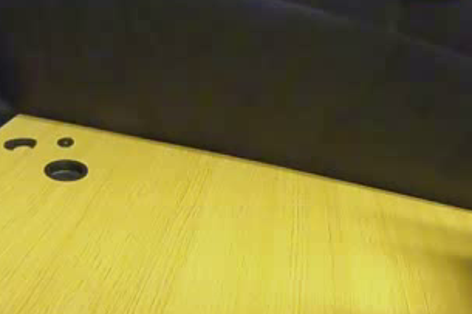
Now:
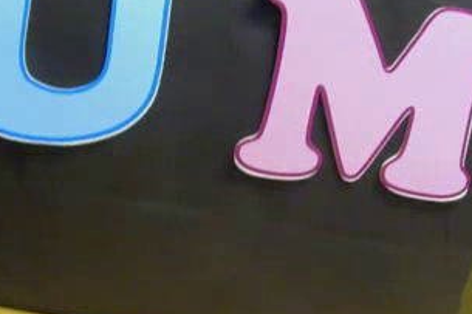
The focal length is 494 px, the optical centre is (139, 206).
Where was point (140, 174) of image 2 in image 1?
out of view
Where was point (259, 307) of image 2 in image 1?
[384, 150]
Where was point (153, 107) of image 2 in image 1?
out of view
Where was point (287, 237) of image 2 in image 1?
[428, 68]
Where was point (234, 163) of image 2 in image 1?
out of view
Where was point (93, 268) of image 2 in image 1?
[193, 84]
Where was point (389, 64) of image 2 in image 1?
out of view
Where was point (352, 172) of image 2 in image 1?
out of view
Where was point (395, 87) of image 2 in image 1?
out of view
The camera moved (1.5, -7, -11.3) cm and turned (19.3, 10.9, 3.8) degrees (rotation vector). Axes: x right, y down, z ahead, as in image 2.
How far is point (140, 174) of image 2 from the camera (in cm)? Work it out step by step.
Same point in image 1: out of view, so can't triangulate
Depth ≈ 65.4 cm
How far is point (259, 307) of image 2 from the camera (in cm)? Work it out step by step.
Same point in image 1: (384, 150)
Lens distortion: too large to triangulate
Depth ≈ 73.5 cm
